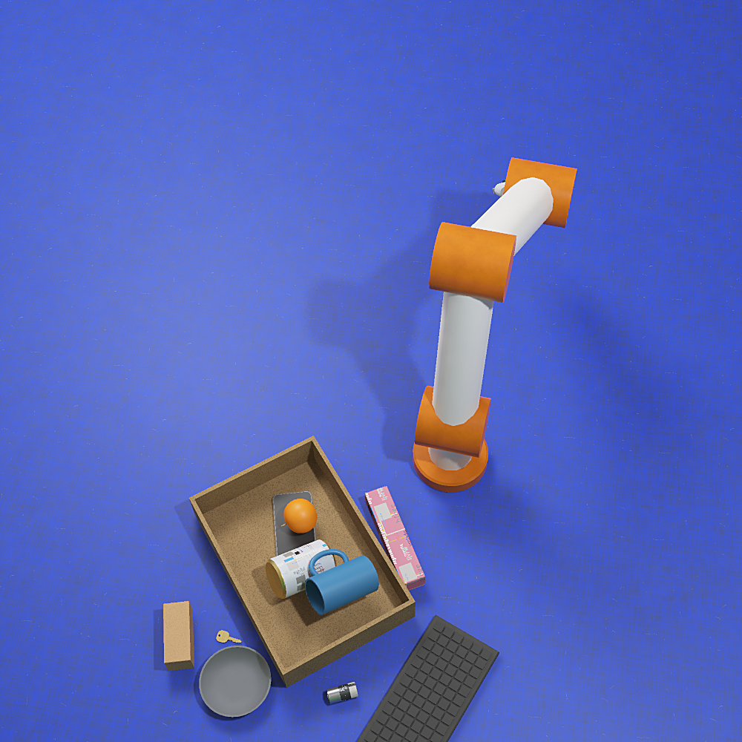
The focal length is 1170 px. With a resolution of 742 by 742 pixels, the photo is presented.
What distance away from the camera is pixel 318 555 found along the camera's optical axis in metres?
2.068

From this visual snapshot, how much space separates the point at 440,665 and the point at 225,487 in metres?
0.510

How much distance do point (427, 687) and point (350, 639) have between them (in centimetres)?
15.7

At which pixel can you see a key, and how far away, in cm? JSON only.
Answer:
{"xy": [225, 637], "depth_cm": 208.7}

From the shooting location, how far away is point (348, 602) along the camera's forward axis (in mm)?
2039

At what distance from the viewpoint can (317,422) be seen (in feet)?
7.600

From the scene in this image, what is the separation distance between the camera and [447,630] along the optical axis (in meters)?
2.071

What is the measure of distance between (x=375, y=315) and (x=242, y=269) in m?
0.311

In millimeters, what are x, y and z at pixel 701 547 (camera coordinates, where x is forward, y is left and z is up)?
(2161, -611, -326)

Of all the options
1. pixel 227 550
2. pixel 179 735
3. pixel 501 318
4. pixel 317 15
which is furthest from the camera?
pixel 317 15

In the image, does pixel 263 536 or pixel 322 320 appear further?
pixel 322 320

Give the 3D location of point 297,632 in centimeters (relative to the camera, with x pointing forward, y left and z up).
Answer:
(209.0, 13.1, -46.7)

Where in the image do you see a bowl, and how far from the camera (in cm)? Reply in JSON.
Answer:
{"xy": [234, 681], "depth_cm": 204.5}

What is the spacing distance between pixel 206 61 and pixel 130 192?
17.14 inches

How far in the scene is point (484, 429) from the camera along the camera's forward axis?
2.141 m

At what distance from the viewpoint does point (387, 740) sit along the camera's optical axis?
1.974 meters

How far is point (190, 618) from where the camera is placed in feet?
6.808

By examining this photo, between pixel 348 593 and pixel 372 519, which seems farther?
pixel 372 519

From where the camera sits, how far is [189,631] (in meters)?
2.051
